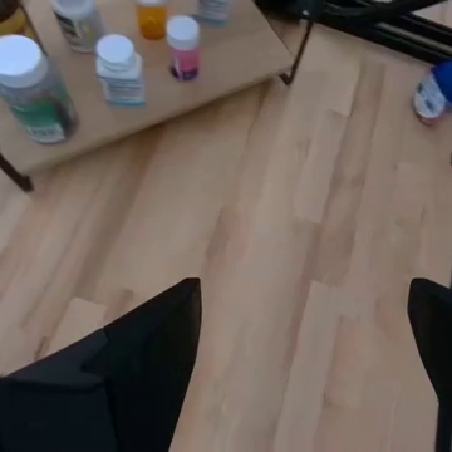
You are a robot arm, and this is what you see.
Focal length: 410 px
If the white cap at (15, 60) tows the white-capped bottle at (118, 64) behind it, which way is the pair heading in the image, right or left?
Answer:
left
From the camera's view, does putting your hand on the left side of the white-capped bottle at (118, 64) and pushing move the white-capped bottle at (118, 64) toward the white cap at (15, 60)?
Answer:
no
